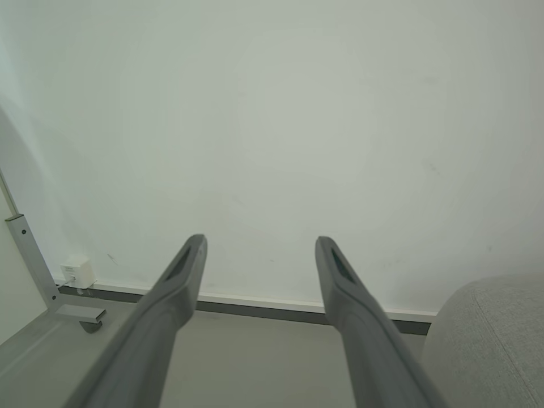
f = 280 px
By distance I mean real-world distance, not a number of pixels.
What distance separates the point at 258,376 from the point at 195,176? Roughly is fine.
approx. 0.51 m

The point at 355,357 to the point at 261,373, how far? Roughly is fine.
approx. 0.67 m

Guess how far the point at 438,266 is from the lens. Roughly is fine.
approx. 0.63 m

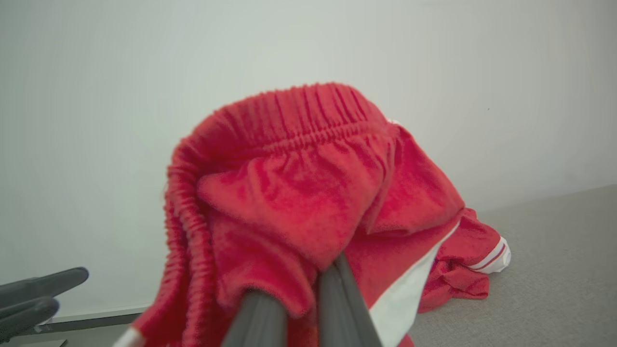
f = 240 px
What distance separates the point at 545,248 from the point at 88,243? Roughly is fine.
approx. 1.12 m

The point at 512,98 to the point at 154,204, how far? Roughly is fine.
approx. 1.08 m

Guess how far the point at 88,243 is from the lens. Roughly is fine.
approx. 0.73 m

